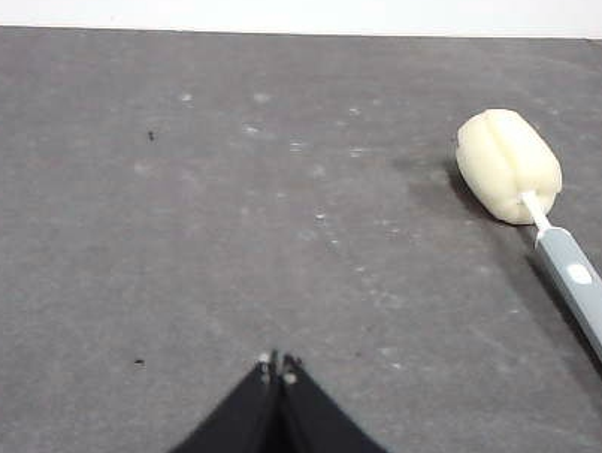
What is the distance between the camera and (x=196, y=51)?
67.7 centimetres

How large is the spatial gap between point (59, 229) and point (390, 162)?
23.7 centimetres

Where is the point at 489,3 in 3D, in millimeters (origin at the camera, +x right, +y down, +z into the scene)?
(209, -248, 773)

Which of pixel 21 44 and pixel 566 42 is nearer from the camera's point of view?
pixel 21 44

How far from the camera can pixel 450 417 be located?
285mm

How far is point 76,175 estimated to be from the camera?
439mm

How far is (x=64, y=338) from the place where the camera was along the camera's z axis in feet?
1.004

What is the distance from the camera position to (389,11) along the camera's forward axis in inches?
29.83

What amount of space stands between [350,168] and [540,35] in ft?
1.439

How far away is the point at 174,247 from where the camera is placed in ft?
1.238

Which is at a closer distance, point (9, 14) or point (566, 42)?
point (9, 14)

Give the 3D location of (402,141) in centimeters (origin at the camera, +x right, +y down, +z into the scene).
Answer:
(7.9, -6.6, 53.0)

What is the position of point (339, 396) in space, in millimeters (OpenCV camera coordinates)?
(17, 73, 289)

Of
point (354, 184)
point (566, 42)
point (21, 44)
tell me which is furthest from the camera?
point (566, 42)

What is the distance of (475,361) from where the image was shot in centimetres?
31.8

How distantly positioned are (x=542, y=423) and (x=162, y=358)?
0.166m

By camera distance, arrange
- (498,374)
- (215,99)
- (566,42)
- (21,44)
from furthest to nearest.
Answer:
(566,42) > (21,44) > (215,99) > (498,374)

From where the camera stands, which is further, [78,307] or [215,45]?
[215,45]

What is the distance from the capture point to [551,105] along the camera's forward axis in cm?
62.4

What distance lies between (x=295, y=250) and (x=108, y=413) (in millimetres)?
150

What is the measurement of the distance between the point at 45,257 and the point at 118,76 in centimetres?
28.5

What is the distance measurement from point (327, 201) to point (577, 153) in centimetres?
22.3

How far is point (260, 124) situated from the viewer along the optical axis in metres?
0.537
